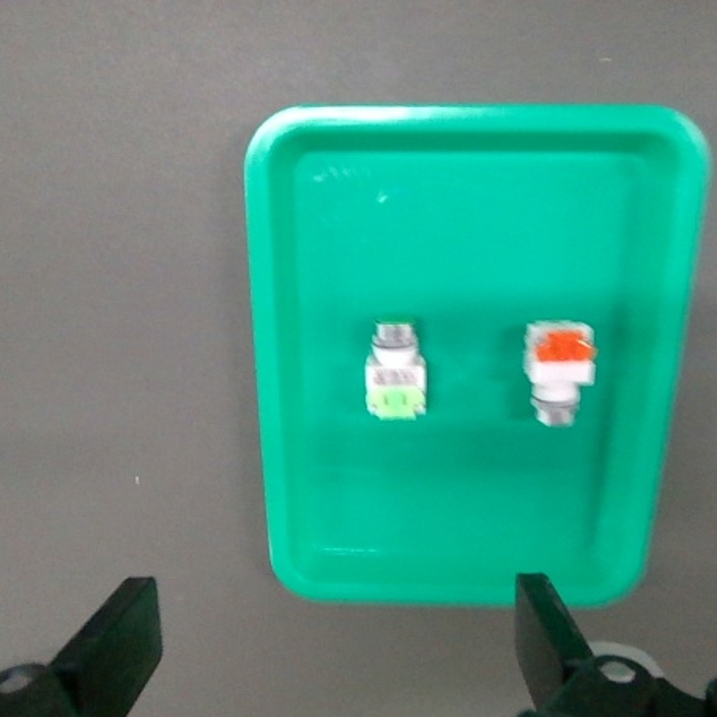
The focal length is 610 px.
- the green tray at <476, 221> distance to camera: 38.0 centimeters
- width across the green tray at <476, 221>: 26.1 centimeters
